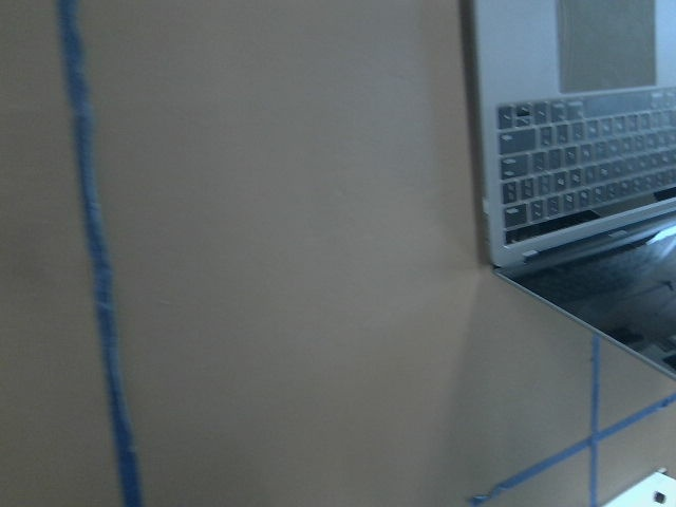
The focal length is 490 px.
The camera sees pixel [252, 20] at a depth of 27cm.
The vector from pixel [560, 108] to pixel [1, 110] has a length of 37cm.
As for pixel [1, 110] and pixel [580, 228], the farther away is pixel [580, 228].
The range from the camera to pixel [424, 181] is 34cm.
